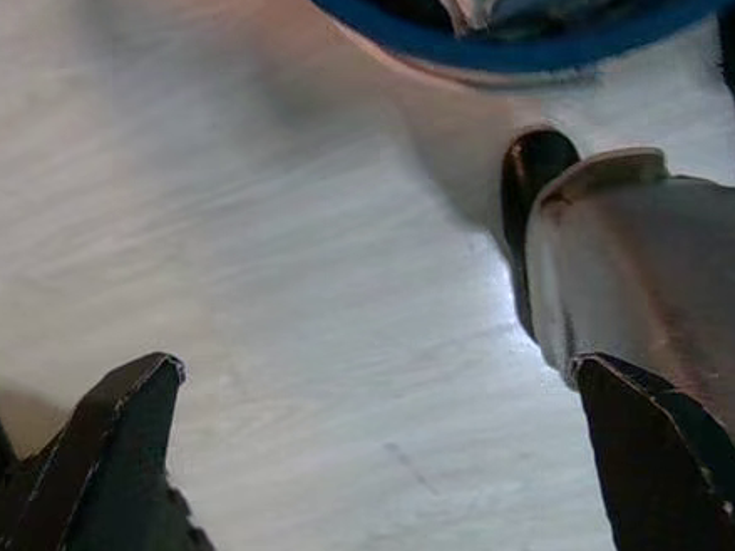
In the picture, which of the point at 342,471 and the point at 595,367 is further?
the point at 342,471

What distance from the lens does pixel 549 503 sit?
63.7 cm

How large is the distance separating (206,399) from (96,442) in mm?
600

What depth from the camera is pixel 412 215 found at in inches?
23.52

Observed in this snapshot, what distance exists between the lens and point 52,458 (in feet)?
0.260

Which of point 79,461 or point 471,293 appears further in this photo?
point 471,293

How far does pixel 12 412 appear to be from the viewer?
27.10 inches

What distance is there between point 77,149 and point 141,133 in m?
0.066

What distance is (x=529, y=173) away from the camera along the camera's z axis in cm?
55.8

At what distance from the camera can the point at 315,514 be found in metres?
0.673

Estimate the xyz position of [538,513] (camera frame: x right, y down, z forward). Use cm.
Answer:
(15.6, 21.8, 64.1)

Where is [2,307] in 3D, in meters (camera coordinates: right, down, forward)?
(-0.365, 0.032, 0.665)

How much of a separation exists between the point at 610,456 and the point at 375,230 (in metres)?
0.502

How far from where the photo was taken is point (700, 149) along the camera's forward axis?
0.552 metres

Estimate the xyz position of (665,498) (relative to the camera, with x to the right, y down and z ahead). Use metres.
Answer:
(0.037, 0.028, 0.088)

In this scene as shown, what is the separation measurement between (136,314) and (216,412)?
0.123 metres

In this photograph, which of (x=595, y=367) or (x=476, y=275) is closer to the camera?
(x=595, y=367)

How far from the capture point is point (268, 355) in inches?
25.19

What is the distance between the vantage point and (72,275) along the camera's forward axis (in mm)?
647

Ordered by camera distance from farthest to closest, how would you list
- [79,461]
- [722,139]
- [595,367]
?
[722,139], [595,367], [79,461]

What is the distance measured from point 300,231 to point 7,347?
32.9cm

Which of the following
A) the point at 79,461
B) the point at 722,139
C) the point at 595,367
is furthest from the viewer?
the point at 722,139

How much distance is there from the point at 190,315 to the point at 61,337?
0.456 ft
